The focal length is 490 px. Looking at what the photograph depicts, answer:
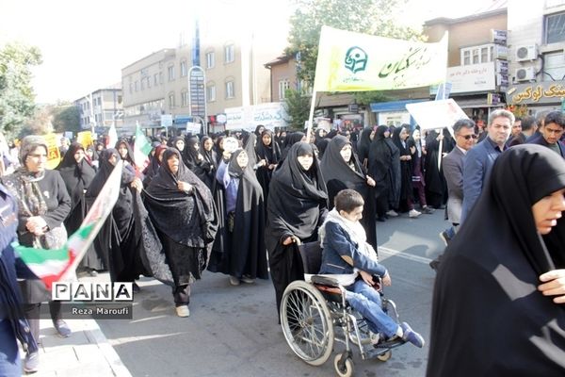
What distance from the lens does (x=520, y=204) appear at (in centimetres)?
155

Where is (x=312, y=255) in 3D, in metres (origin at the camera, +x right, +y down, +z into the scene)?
(0.23, 0.53, 3.88)

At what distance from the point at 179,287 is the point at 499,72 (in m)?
18.3

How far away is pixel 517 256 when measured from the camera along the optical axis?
1543mm

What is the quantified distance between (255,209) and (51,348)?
8.54ft

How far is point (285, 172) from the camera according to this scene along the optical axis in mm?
4586

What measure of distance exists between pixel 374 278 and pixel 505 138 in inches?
66.2

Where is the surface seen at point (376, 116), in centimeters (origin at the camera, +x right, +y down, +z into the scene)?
(449, -345, 2356)

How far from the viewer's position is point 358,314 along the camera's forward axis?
3.91m

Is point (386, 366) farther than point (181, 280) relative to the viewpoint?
No

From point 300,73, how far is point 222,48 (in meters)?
14.1

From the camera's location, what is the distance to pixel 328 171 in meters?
5.86

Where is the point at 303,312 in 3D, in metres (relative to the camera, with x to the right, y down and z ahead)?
(0.16, 0.95, 3.77)

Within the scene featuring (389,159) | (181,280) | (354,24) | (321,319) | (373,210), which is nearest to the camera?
(321,319)

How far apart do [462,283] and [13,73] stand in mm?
23963

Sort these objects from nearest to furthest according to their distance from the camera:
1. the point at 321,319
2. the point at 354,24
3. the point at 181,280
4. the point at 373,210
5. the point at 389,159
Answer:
the point at 321,319, the point at 181,280, the point at 373,210, the point at 389,159, the point at 354,24

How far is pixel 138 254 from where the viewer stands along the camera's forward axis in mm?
5340

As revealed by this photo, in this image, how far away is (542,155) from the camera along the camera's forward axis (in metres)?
1.61

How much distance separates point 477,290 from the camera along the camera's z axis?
1531 millimetres

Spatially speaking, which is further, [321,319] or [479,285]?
[321,319]

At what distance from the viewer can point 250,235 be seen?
5789 mm

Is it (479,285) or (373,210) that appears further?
(373,210)

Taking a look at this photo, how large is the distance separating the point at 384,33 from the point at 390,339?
1926 cm
